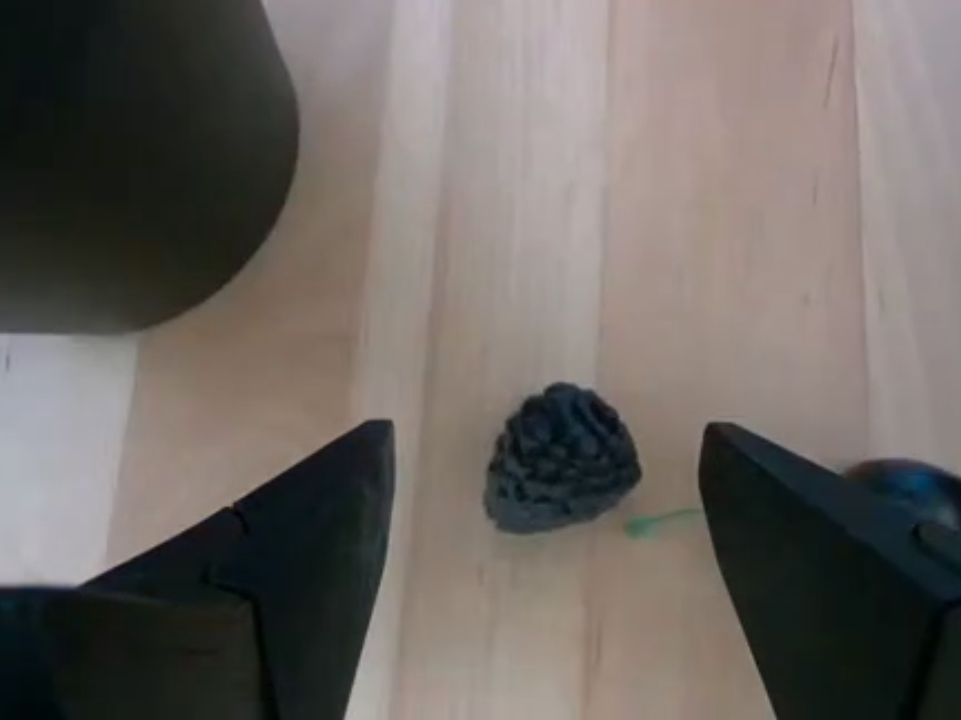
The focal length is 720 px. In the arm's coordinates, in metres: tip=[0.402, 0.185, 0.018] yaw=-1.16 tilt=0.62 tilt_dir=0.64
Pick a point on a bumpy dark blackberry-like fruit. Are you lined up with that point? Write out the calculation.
Bumpy dark blackberry-like fruit: pixel (561, 474)
Spot straight below the gripper: (555, 455)
Error right in the picture ≈ 0.001 m
Error up in the picture ≈ -0.004 m
Picture right, in the arm's axes = (cos(yaw), sin(yaw)) = (cos(-1.16), sin(-1.16)) = (0.399, -0.917)
Picture up, in the arm's axes = (-sin(yaw), cos(yaw)) = (0.917, 0.399)
Move = error right * picture right + error up * picture up = 0.001 * (0.399, -0.917) + (-0.004) * (0.917, 0.399) = (-0.003, -0.003) m
Goal = tip + move = (0.402, 0.185) + (-0.003, -0.003) = (0.399, 0.182) m
Distance to move = sqrt((-0.003)^2 + (-0.003)^2) = 0.004 m
Lined up (within 0.02 m)? 0.004 < 0.02, so yes
